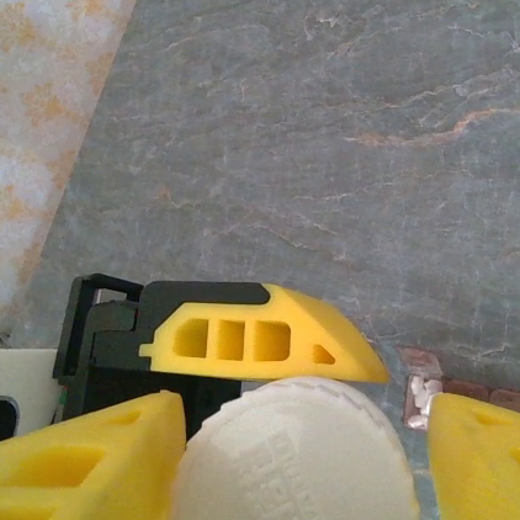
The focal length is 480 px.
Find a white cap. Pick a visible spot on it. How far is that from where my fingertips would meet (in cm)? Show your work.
Where the fingertips would meet: pixel (307, 416), depth: about 9.3 cm
White cap: pixel (298, 455), depth: about 7.9 cm
Ahead = object depth - fingertip depth = 7.9 - 9.3 = -1.4 cm
Right of the fingertips: about -0.2 cm
Down from the fingertips: about 0.1 cm
Straight-line distance = sqrt(ahead^2 + right^2 + down^2) = sqrt((-1.4)^2 + (-0.2)^2 + 0.1^2) = 1.4 cm
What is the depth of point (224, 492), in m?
0.079
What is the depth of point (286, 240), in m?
0.433
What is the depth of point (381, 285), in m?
0.382
